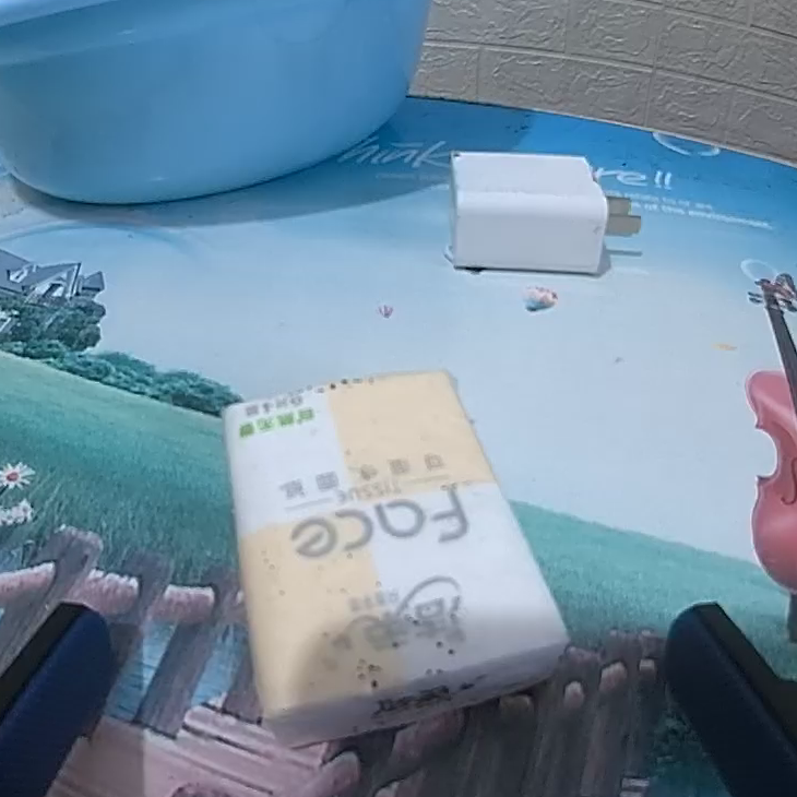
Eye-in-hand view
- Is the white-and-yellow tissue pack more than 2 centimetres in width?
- Yes
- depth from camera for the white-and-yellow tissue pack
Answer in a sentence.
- I'd estimate 10.4 centimetres.
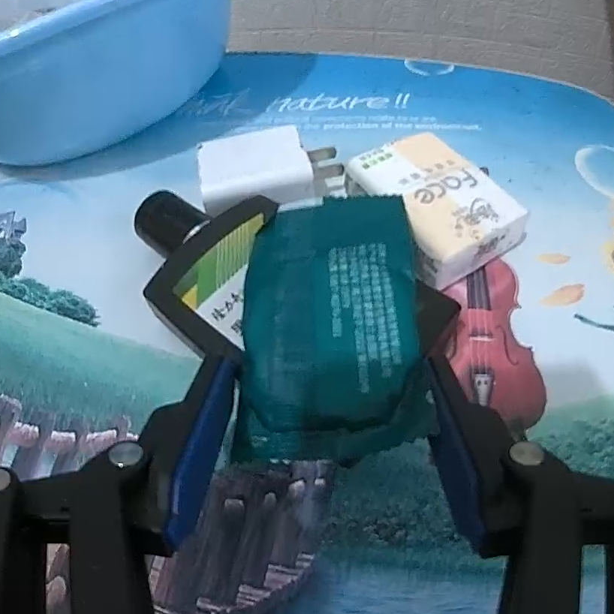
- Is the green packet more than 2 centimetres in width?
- Yes
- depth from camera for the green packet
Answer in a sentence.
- I'd estimate 11.5 centimetres.
